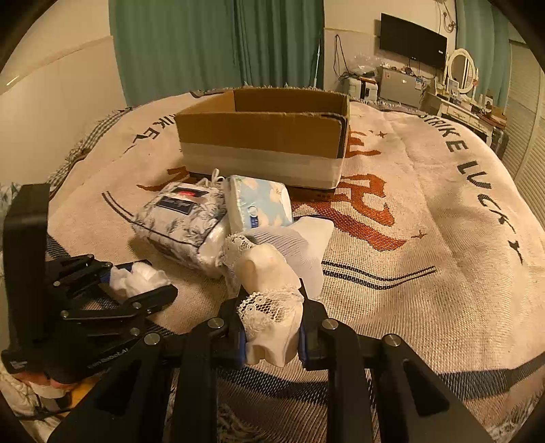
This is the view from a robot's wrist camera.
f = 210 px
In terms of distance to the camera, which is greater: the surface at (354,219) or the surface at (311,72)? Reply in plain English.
The surface at (311,72).
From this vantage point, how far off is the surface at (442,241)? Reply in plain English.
About 6.9 in from the camera.
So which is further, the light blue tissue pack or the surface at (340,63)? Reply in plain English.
The surface at (340,63) is the farther one.
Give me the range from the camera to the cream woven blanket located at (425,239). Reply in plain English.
The cream woven blanket located at (425,239) sits about 7.7 in away.
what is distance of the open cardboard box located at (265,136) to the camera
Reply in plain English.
Approximately 8.2 in.
